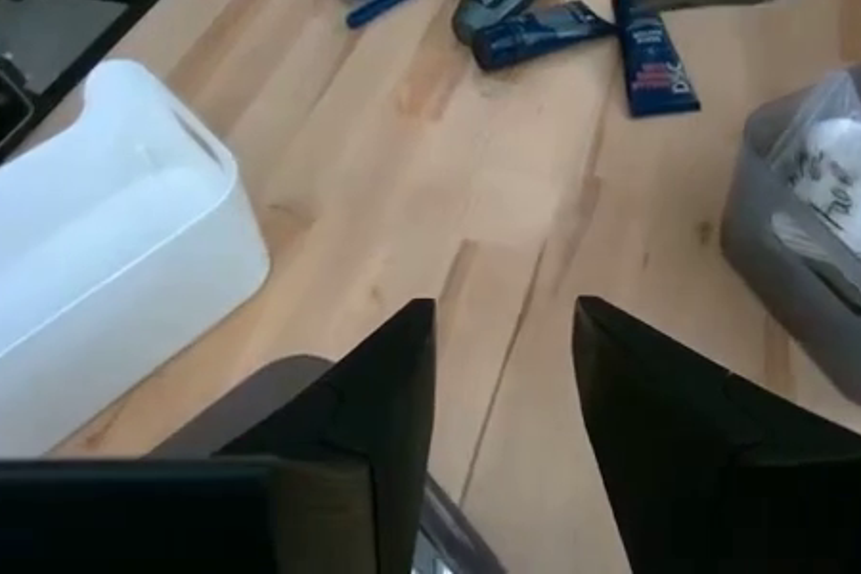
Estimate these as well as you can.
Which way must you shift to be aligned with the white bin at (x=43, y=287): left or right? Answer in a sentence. The white bin at (x=43, y=287) is positioned to the gripper's left.
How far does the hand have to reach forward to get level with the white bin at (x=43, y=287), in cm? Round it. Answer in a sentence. The axial distance from the jaws to the white bin at (x=43, y=287) is 22 cm.
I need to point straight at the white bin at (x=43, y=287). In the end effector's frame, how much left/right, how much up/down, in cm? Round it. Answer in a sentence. The in-plane displacement from the gripper axis to the white bin at (x=43, y=287) amounts to 25 cm left and 10 cm down.
